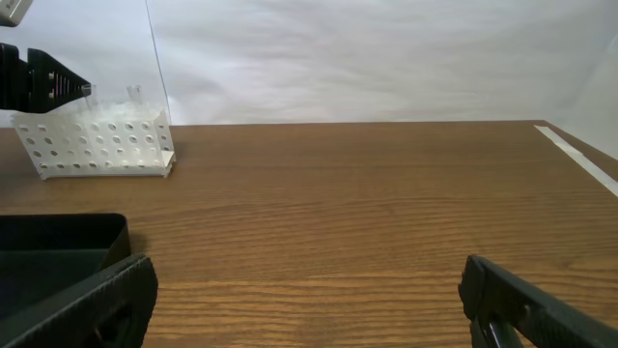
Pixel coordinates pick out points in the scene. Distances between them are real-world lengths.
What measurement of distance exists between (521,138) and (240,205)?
541mm

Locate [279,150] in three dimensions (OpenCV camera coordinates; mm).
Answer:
(-47, -45, 539)

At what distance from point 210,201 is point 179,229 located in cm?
6.0

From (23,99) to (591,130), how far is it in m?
0.908

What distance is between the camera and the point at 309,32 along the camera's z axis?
0.552 m

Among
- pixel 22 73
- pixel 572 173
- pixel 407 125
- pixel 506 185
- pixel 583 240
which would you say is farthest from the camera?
pixel 407 125

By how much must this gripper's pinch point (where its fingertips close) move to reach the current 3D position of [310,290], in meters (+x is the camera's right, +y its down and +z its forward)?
(0.003, 0.077, 0.200)

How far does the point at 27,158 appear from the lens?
1.658 feet

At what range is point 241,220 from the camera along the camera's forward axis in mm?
383

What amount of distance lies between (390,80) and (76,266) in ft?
1.851

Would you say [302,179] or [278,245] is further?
[302,179]

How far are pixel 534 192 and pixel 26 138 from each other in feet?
2.318

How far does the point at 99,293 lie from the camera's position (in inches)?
2.98

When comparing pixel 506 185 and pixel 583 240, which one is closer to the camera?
pixel 583 240

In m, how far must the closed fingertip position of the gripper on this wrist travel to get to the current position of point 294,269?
0.231

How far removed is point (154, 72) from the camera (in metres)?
0.567

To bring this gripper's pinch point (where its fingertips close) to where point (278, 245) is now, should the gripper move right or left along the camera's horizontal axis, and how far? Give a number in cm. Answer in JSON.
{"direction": "left", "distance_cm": 3.2}

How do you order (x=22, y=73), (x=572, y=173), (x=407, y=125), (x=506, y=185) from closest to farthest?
(x=22, y=73) → (x=506, y=185) → (x=572, y=173) → (x=407, y=125)

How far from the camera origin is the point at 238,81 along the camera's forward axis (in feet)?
1.929

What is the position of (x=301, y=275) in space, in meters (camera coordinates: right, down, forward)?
(-0.006, 0.098, 0.314)

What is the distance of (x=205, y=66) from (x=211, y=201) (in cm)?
28.4

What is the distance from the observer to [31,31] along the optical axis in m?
0.516

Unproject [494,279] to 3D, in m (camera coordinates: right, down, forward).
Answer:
(0.049, 0.027, 0.082)

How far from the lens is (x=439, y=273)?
0.319 m

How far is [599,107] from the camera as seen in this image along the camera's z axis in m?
0.615

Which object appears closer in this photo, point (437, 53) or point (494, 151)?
point (494, 151)

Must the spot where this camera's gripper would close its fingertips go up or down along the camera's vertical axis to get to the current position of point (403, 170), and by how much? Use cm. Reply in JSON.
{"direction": "up", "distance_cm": 4.0}
